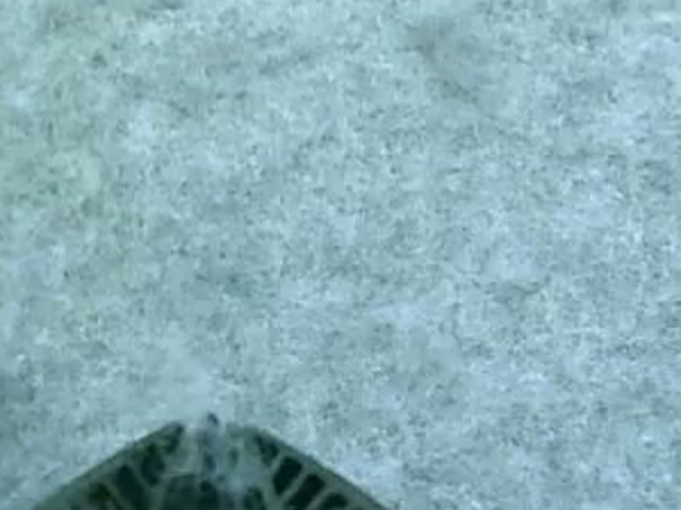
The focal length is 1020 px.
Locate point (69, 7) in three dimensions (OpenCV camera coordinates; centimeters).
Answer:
(-5.1, -4.7, 19.2)

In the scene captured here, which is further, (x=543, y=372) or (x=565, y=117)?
(x=565, y=117)

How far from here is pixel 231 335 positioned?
172mm

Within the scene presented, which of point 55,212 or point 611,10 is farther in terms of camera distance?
point 611,10

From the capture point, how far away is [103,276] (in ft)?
0.57

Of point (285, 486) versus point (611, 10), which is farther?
point (611, 10)

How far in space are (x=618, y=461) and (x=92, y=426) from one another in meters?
0.09

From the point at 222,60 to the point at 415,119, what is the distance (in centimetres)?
3.8

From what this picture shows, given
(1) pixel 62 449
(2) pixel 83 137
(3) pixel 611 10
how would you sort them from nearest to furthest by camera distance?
(1) pixel 62 449 → (2) pixel 83 137 → (3) pixel 611 10

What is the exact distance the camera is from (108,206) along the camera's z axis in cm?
17.8

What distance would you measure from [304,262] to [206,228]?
0.02 meters

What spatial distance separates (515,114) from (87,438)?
9.9 centimetres

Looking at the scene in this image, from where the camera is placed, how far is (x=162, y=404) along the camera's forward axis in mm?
166

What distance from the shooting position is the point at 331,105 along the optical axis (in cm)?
19.2

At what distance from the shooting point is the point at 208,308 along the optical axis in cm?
17.3

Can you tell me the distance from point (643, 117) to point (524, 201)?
0.03 meters

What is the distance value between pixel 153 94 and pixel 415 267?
0.06 metres

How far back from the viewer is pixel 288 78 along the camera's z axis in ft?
0.63

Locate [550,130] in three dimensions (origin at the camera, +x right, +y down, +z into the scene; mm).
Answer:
(40, -24, 196)

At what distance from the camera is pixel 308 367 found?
172 millimetres

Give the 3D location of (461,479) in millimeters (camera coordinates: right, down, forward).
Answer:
(20, 36, 168)

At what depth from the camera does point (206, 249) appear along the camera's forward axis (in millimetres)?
177

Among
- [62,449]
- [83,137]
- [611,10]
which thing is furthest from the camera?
[611,10]
